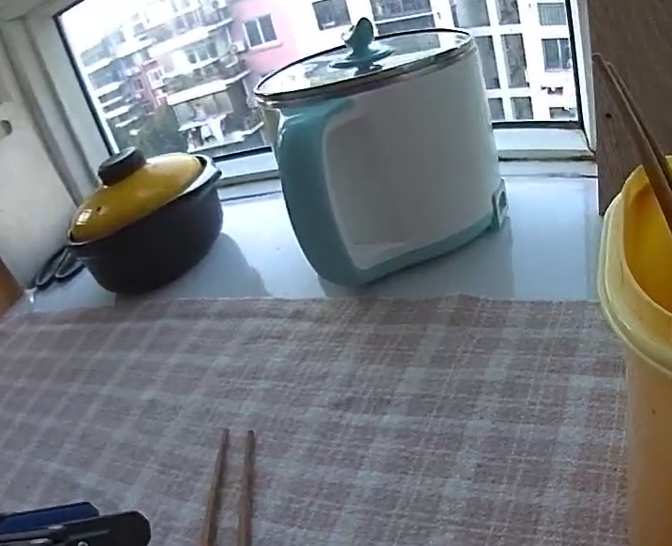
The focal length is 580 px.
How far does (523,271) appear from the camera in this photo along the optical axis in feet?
1.268

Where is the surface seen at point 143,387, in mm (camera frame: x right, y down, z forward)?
(-144, 78, 406)

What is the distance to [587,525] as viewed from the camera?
0.214 m

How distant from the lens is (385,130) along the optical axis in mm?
366

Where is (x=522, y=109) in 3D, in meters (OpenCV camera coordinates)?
(0.178, -0.172, 0.549)

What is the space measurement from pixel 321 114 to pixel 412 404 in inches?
7.18

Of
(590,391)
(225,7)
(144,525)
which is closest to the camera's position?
(144,525)

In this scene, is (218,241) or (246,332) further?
(218,241)

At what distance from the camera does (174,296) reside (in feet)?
1.694

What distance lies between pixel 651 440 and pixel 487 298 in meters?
0.225

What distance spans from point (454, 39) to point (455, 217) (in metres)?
0.135

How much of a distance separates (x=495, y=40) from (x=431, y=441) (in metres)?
0.412

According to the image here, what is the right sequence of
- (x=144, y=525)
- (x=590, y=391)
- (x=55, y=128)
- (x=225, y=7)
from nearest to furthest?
(x=144, y=525)
(x=590, y=391)
(x=225, y=7)
(x=55, y=128)

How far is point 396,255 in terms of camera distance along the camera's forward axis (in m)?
0.410

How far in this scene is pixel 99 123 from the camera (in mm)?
771

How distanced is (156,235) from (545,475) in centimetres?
39.3

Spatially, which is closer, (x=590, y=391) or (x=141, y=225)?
(x=590, y=391)

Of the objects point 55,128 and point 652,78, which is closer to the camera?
point 652,78

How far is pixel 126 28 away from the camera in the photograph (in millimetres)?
674

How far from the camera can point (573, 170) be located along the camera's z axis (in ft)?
1.638

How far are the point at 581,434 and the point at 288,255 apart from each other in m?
0.314

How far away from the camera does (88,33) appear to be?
69.5cm

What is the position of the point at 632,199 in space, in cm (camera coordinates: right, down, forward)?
(9.5, -2.9, 17.3)
